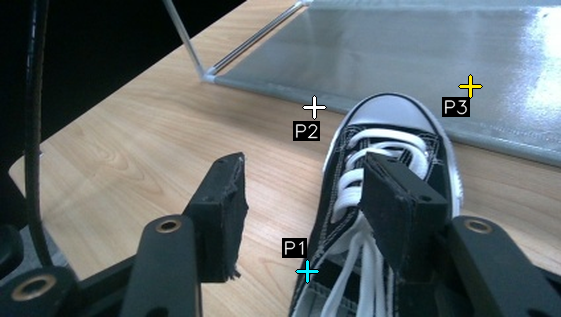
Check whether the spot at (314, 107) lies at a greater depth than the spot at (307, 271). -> Yes.
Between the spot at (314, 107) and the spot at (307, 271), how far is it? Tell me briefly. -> Around 22.2 cm, point to point.
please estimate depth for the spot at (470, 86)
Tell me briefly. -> Close to 27.2 cm.
